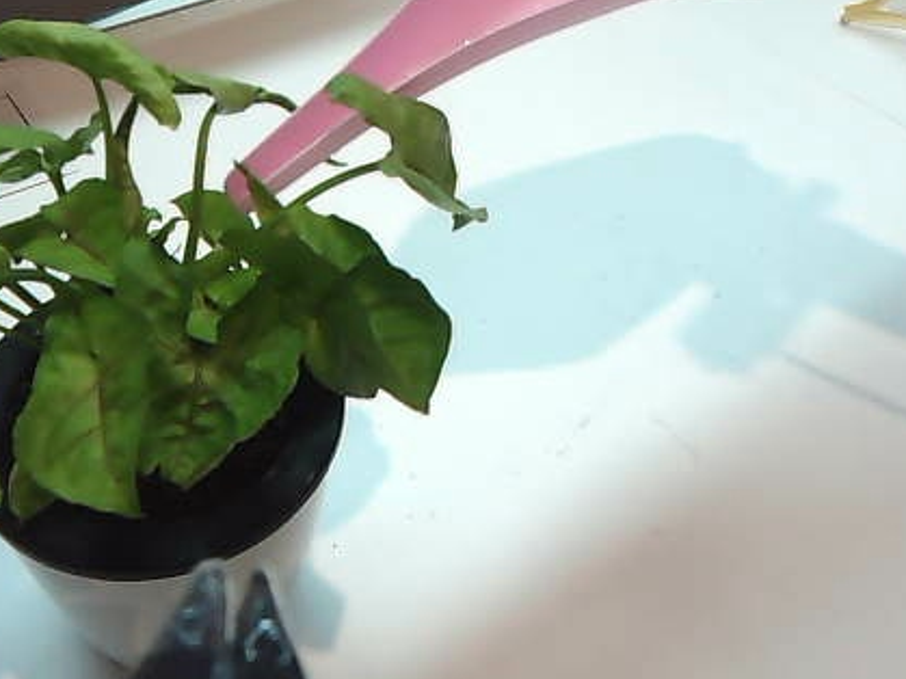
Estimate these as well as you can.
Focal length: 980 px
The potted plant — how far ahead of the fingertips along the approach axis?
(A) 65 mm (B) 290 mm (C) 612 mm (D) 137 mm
D

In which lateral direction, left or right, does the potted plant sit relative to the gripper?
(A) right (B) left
B

